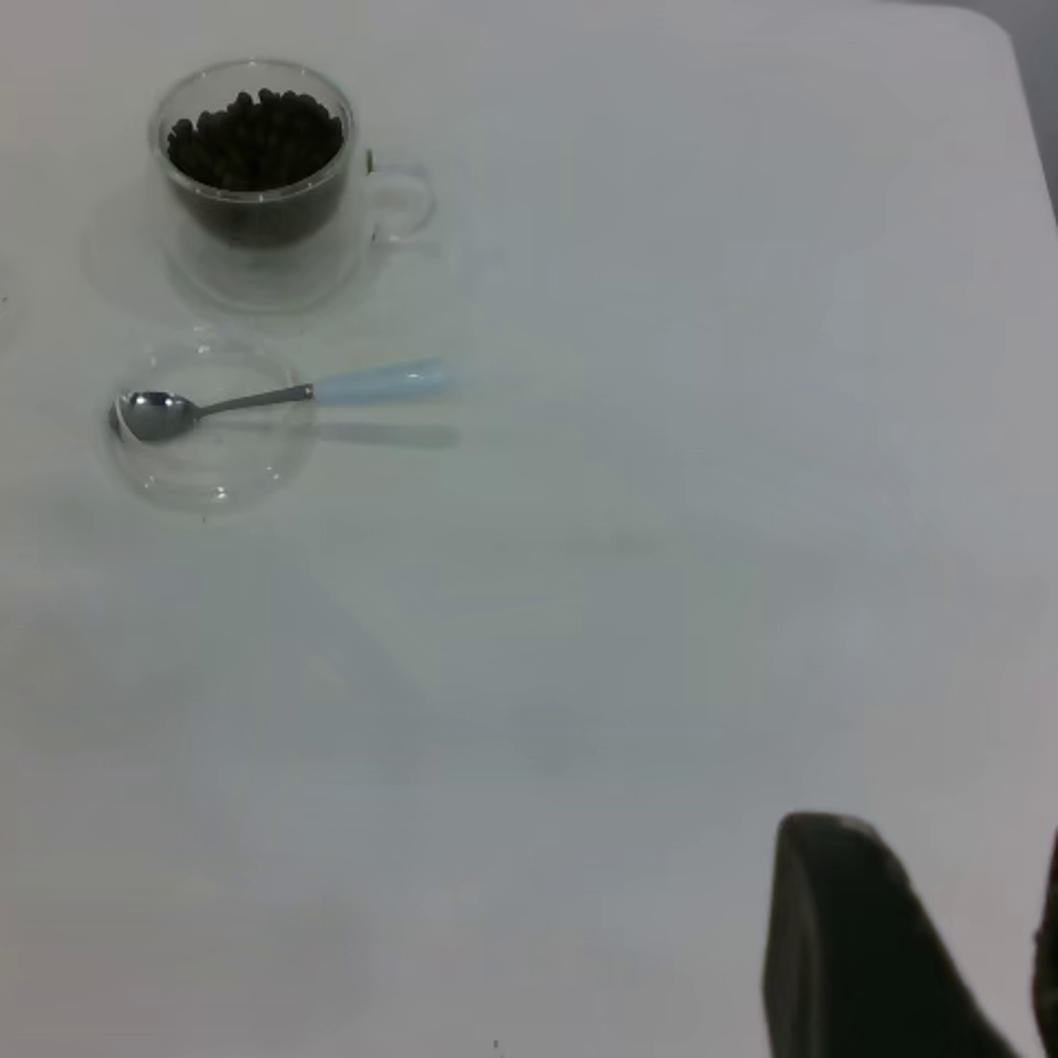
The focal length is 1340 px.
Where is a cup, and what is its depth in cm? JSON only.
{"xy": [261, 252], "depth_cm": 60.2}
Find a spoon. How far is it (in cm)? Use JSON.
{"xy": [159, 417], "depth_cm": 57.9}
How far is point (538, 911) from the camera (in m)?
0.474
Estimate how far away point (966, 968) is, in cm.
46.6
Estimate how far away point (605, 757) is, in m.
0.505
